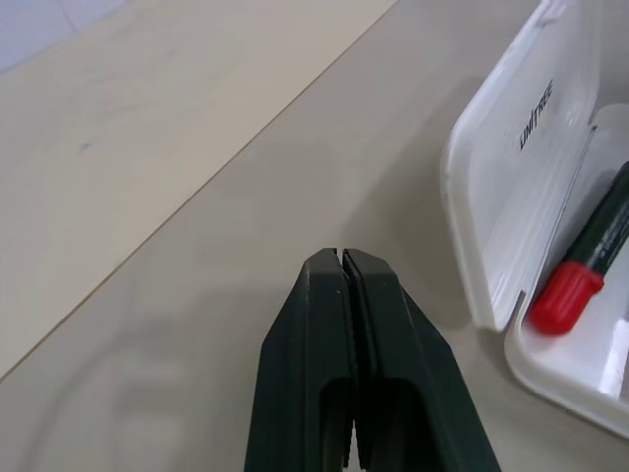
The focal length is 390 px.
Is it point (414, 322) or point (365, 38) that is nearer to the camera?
point (414, 322)

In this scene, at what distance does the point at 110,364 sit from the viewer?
17.9 centimetres

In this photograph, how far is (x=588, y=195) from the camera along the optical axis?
19.6cm

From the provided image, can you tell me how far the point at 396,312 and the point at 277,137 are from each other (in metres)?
0.23

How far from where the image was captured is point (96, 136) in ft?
1.00

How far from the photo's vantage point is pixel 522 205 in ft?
0.54

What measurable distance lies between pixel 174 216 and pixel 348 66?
199mm

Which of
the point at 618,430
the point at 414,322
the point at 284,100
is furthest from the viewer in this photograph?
the point at 284,100

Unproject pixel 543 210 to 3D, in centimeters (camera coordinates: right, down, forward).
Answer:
(10.9, -1.3, 18.1)

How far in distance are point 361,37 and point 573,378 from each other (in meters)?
0.33

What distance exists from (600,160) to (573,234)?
0.06 metres

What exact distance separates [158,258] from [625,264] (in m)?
0.23

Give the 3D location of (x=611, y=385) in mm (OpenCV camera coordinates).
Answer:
(109, 54, 139)

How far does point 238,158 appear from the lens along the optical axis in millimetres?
273

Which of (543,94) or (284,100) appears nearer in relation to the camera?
(543,94)

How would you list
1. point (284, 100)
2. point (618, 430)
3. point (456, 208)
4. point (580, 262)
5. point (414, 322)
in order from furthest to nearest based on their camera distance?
point (284, 100) → point (580, 262) → point (618, 430) → point (456, 208) → point (414, 322)

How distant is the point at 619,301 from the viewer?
0.524 feet

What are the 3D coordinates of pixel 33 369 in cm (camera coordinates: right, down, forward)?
(-13.5, 6.4, 18.4)

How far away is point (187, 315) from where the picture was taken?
7.58 inches

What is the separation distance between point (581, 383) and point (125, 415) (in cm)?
17.6

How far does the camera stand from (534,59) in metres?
0.14

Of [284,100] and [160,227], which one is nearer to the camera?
[160,227]

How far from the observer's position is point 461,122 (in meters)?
0.10
